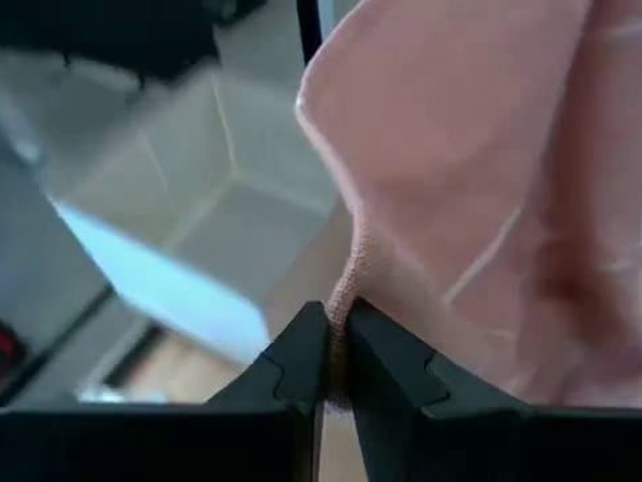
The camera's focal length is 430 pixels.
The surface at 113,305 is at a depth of 1.672 meters.
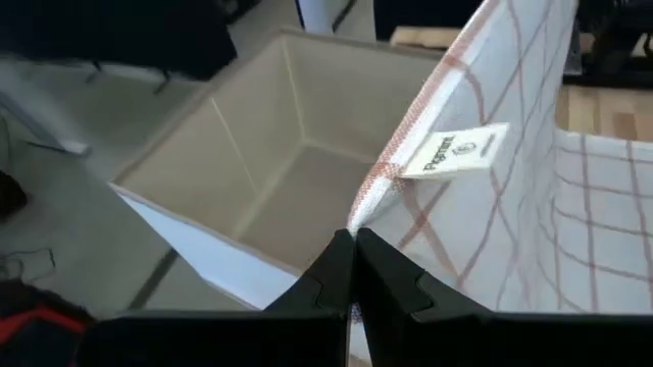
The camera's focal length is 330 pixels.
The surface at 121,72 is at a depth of 2.833 meters.
